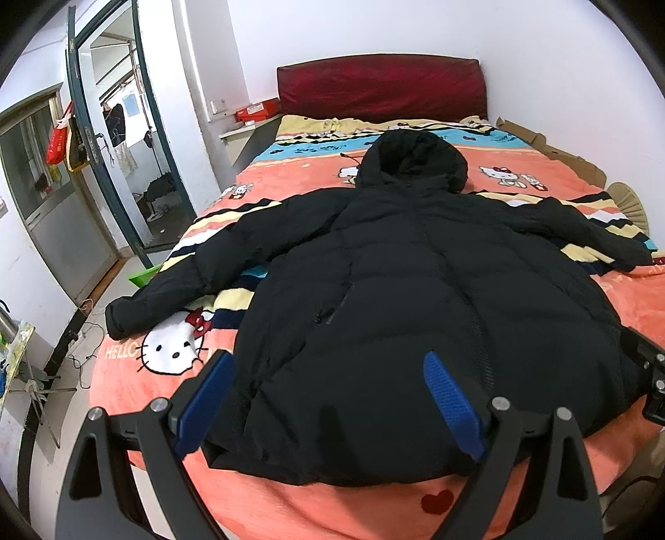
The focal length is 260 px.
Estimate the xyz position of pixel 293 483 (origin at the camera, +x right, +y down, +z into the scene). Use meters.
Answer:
(-0.031, 0.178, 0.168)

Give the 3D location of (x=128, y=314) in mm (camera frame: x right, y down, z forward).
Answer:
(-336, 58, 327)

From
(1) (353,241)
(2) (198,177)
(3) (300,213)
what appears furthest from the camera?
(2) (198,177)

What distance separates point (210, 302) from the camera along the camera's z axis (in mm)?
403

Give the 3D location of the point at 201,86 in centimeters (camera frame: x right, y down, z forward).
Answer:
(-72.2, -109.1, 99.0)

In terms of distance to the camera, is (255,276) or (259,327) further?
(255,276)

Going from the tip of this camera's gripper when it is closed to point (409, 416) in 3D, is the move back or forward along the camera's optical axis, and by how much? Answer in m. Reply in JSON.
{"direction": "forward", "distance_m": 0.026}

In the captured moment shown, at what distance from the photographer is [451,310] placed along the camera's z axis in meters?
0.229

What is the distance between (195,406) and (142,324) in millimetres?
373

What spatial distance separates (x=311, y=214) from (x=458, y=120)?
5.364 ft

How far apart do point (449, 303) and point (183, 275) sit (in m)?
0.416

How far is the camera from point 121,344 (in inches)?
13.12

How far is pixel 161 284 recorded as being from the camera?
0.388 meters

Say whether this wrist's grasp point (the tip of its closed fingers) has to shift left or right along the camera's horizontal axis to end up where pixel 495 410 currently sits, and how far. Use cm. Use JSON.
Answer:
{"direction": "right", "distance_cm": 5.4}

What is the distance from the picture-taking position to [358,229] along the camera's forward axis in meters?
0.452

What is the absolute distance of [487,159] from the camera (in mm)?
849

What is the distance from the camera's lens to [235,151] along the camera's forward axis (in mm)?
1397

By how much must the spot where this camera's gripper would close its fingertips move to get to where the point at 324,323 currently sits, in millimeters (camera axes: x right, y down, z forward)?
(-4, 10, 124)

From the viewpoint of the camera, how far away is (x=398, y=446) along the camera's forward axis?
14.3 centimetres

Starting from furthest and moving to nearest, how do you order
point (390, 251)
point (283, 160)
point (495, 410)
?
point (283, 160), point (390, 251), point (495, 410)

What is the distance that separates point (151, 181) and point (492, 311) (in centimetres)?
300.3

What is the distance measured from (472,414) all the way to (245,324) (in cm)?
28.9

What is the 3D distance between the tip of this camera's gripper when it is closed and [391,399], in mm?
82

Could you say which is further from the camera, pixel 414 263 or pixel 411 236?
pixel 411 236

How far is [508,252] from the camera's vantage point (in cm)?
31.8

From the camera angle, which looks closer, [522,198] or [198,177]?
[522,198]

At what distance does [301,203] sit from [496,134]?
134.5cm
